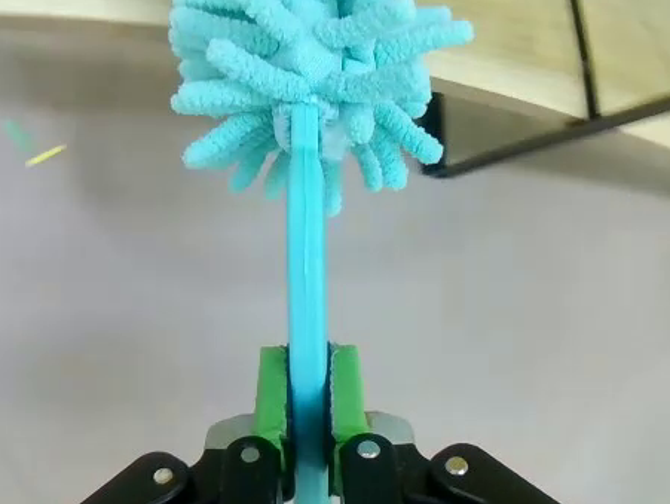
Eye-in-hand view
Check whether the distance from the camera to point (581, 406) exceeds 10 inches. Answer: yep
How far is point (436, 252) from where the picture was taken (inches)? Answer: 16.0 inches
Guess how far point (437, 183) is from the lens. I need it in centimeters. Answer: 41.1 centimeters
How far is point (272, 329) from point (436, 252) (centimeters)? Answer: 14.0 centimeters
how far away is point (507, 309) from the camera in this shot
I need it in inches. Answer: 17.2 inches
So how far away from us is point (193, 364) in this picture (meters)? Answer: 0.328 meters
